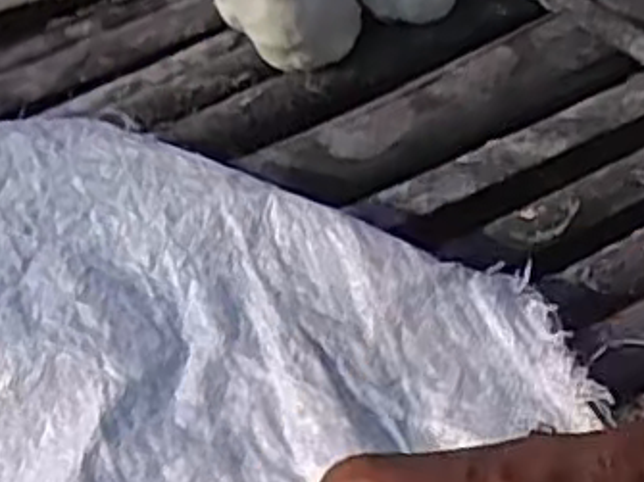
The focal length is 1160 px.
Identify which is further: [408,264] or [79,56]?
[79,56]

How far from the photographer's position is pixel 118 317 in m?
0.612

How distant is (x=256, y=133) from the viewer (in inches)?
30.19

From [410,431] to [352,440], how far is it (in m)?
0.028

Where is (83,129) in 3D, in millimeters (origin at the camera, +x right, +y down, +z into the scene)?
(-137, -64, 698)

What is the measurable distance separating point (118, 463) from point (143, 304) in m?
0.091

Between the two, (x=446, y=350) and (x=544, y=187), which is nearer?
(x=446, y=350)

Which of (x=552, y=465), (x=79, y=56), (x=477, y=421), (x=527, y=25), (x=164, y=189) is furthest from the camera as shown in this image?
(x=79, y=56)

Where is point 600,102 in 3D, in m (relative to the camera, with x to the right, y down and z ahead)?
(0.169, -0.084, 0.695)

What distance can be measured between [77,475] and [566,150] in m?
0.324

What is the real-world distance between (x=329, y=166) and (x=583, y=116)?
156 millimetres

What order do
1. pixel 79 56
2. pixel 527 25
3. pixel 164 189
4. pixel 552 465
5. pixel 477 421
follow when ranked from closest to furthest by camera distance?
pixel 552 465 → pixel 477 421 → pixel 164 189 → pixel 527 25 → pixel 79 56

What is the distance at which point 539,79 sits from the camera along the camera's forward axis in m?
0.750

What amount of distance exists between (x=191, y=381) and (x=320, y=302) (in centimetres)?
7.5

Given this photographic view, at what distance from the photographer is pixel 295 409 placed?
56.6 centimetres

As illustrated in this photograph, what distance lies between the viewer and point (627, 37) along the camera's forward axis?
0.726m

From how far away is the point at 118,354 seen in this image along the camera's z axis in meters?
0.599

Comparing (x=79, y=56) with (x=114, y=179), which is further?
(x=79, y=56)

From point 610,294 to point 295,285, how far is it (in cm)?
16.7

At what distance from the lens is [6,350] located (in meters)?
0.613

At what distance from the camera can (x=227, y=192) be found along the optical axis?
2.103 ft

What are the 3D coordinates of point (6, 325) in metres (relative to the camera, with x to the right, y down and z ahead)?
(-0.160, 0.044, 0.621)

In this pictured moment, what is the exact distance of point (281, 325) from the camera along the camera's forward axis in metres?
0.591
